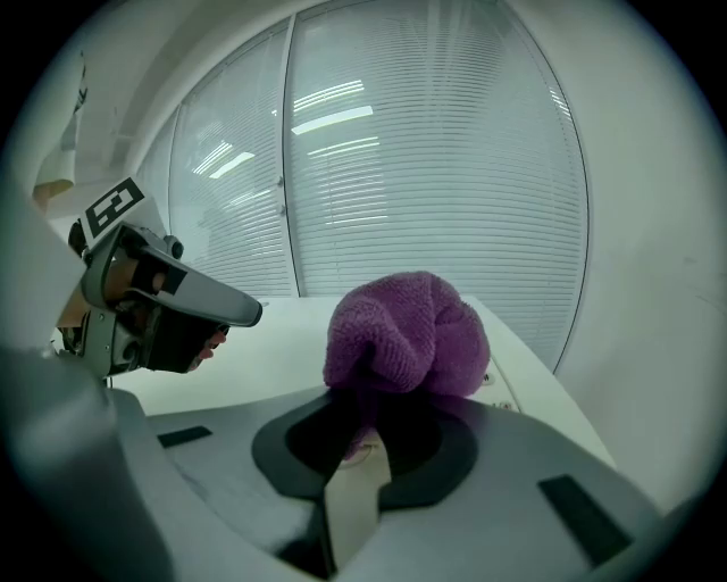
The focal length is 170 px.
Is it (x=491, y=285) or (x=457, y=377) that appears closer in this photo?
(x=457, y=377)

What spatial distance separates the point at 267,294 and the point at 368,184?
59.4cm

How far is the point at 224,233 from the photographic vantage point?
2.160 feet

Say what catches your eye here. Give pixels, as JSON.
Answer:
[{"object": "cloth", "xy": [408, 335]}]

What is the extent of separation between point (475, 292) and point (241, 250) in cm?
94.7

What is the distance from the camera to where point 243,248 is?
65.2cm

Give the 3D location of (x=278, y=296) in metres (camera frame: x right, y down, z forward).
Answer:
(-0.360, 0.010, 0.675)

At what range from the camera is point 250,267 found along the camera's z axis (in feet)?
2.21

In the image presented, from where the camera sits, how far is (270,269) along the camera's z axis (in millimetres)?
647

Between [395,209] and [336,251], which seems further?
[336,251]

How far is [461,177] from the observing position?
1.358 ft

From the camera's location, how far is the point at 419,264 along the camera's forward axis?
20.68 inches

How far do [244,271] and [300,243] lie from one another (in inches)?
12.92

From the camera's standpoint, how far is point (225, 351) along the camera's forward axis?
0.30 m

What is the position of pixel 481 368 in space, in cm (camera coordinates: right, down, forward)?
(7.5, 4.9, 9.3)

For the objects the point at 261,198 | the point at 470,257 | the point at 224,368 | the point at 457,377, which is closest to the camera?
the point at 457,377

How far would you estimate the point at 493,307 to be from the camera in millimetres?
502

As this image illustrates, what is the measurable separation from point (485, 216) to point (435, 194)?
0.17 metres
